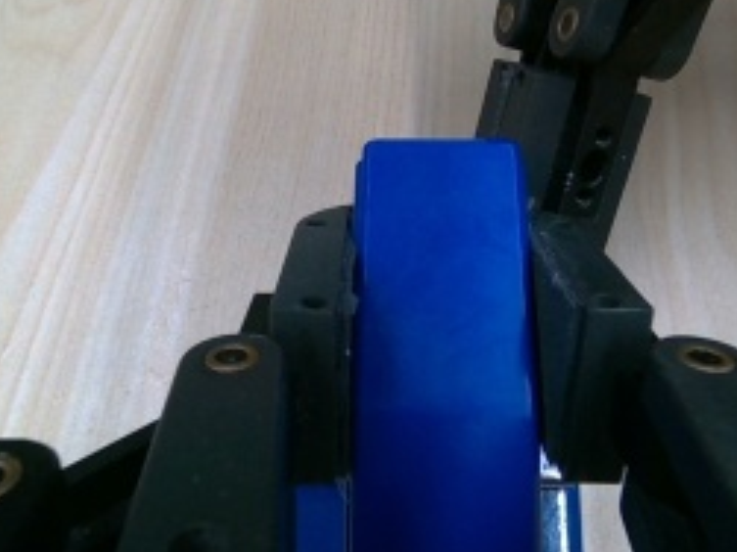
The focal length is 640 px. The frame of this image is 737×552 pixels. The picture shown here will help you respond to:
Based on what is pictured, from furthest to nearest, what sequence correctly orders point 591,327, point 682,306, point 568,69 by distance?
point 682,306 → point 568,69 → point 591,327

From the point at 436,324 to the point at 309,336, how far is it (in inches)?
0.63

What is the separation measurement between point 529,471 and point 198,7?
16.7 cm

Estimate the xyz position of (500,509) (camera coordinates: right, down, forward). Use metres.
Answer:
(0.014, 0.025, 0.067)

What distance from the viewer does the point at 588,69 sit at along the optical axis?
0.096m

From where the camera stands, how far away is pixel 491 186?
79 mm

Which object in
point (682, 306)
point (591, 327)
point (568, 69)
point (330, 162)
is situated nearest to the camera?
point (591, 327)

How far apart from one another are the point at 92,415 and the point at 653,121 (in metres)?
0.150

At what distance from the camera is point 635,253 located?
0.474 feet

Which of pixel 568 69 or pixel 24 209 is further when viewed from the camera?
pixel 24 209

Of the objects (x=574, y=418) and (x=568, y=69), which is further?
(x=568, y=69)

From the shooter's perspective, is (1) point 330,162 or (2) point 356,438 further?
(1) point 330,162

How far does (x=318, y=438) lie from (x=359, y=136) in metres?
0.107

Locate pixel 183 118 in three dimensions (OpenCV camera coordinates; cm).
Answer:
(-4.9, -4.1, 16.8)

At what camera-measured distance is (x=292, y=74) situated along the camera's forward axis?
0.563 feet

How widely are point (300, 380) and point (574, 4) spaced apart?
67 mm

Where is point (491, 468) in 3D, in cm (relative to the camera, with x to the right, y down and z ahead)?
(1.3, 2.1, 6.8)

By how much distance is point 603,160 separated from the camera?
10.1 cm

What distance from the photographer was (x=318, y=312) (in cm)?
6.3

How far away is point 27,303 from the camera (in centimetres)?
15.0

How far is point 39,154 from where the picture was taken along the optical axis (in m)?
0.167

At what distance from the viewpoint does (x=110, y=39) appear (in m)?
0.182
